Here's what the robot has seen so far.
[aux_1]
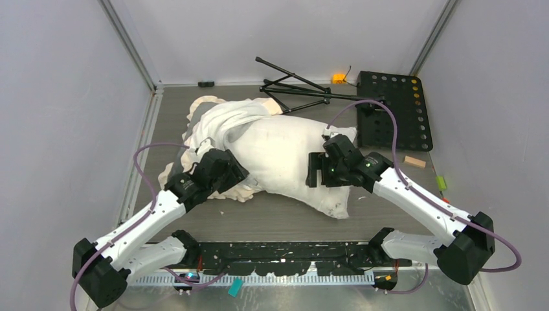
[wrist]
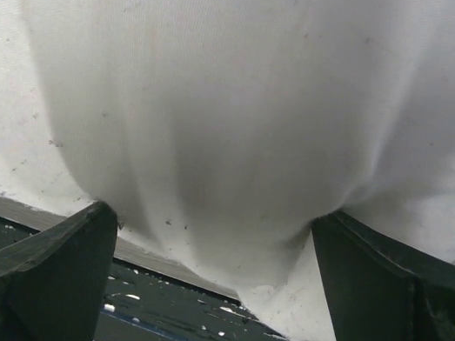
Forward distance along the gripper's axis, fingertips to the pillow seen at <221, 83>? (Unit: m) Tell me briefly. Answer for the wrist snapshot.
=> About 0.018 meters, forward only.
